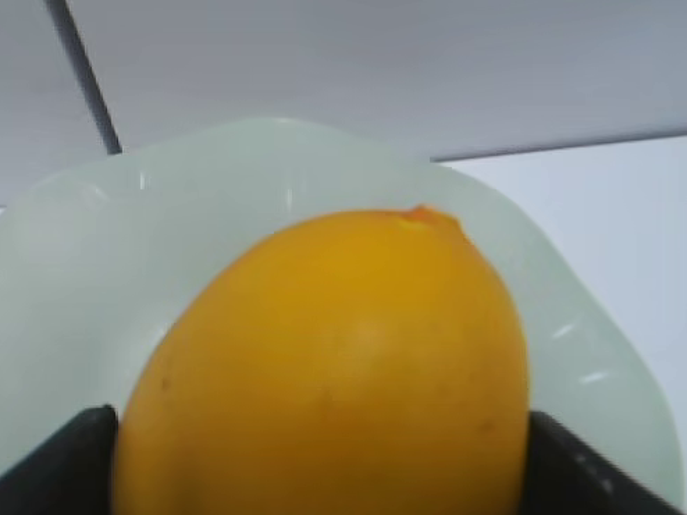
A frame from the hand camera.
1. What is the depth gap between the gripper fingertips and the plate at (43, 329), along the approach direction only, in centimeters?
About 5.8 centimeters along the axis.
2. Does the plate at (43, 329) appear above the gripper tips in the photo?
Yes.
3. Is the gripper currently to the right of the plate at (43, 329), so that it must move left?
Yes
